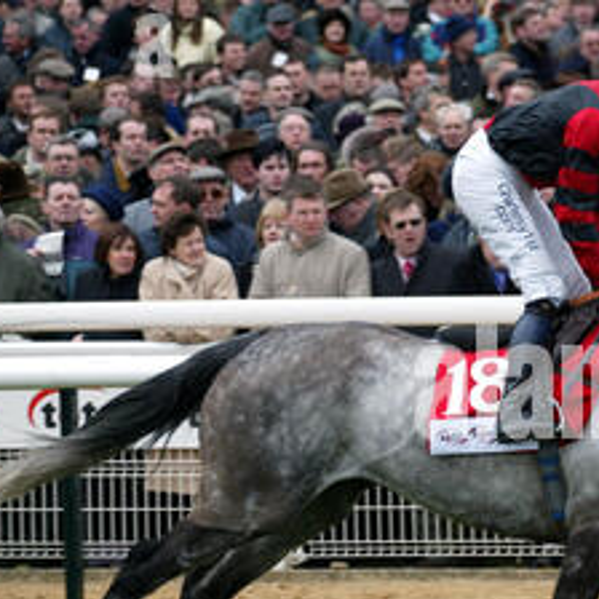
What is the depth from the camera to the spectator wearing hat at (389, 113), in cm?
1257.8
